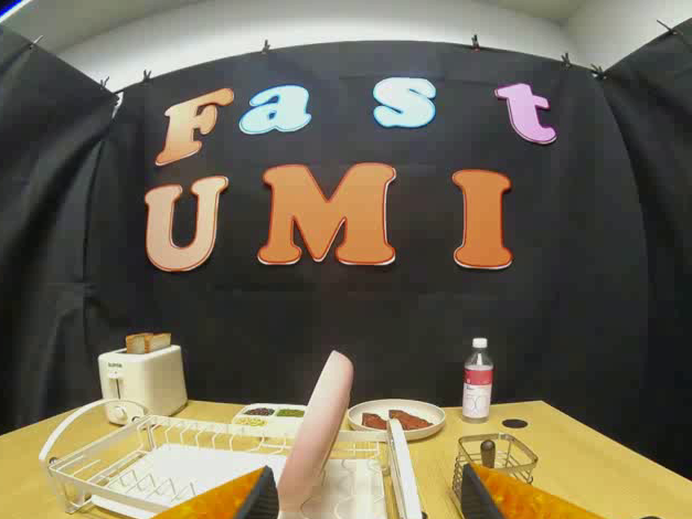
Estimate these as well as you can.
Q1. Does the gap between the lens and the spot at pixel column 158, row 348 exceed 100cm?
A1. No

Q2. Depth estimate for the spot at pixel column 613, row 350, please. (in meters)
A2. 0.735m

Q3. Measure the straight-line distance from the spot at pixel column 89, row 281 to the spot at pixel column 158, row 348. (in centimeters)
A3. 47.2cm

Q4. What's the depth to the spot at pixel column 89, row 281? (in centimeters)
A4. 89.9cm

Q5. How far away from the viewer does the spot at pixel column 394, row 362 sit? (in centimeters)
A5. 81.4cm

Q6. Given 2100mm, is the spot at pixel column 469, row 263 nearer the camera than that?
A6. Yes

